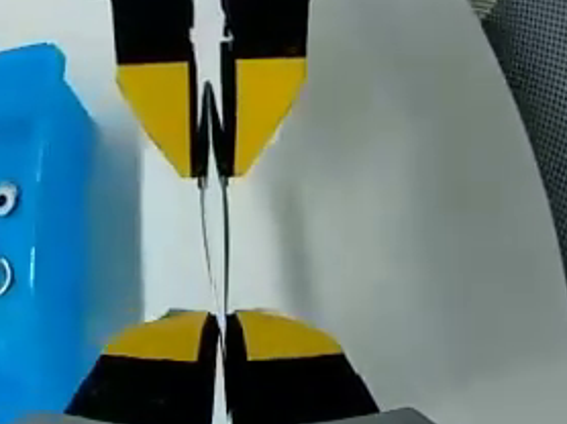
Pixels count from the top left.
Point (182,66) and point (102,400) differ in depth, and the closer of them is point (102,400).
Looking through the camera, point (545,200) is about 197 millimeters away.
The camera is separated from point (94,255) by 187 millimeters.
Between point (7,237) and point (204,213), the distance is 102 millimeters.
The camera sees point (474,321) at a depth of 182 millimeters.
